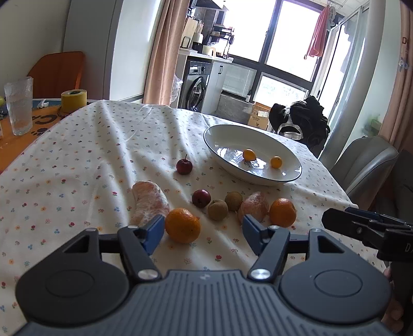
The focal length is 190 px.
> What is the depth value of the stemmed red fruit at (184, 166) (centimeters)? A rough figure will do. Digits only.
30
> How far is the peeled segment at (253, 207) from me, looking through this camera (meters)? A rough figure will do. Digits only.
0.24
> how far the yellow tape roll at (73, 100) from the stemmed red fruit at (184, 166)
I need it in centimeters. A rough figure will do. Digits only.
38
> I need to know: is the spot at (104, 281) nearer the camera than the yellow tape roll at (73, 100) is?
yes
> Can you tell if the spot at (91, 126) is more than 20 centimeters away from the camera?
yes
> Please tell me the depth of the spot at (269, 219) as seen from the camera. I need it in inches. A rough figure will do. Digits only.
10
